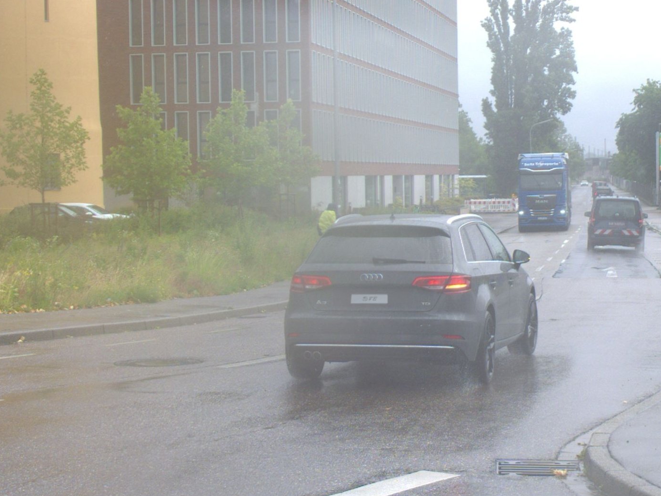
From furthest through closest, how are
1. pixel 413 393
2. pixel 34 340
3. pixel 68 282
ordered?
pixel 68 282 > pixel 34 340 > pixel 413 393

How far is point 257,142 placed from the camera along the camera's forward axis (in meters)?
66.9

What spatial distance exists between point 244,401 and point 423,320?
5.07 feet

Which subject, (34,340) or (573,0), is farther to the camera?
(34,340)

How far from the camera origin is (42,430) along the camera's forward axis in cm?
1058

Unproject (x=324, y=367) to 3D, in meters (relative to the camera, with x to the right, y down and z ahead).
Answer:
(-0.05, 0.95, 13.13)

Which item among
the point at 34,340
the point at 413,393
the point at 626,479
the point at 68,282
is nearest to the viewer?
the point at 626,479

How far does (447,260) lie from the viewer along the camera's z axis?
13.0 metres

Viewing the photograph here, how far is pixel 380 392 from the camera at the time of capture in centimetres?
1300

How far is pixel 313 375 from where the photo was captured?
13.4 metres

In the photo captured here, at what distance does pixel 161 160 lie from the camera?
56.8m

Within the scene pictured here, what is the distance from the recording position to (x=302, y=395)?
1301cm

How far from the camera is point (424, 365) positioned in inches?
509

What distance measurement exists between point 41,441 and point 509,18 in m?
3.92

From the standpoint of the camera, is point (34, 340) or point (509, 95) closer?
point (509, 95)

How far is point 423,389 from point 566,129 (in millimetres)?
4680

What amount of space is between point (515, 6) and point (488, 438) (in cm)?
300

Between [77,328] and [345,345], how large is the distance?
24.4 feet

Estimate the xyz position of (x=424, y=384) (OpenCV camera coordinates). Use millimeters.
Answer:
(755, 1083, 13058)

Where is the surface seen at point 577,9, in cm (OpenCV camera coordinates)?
(138, -132, 904)

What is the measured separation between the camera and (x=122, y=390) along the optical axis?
42.2 ft

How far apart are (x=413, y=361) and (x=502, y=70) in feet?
15.4
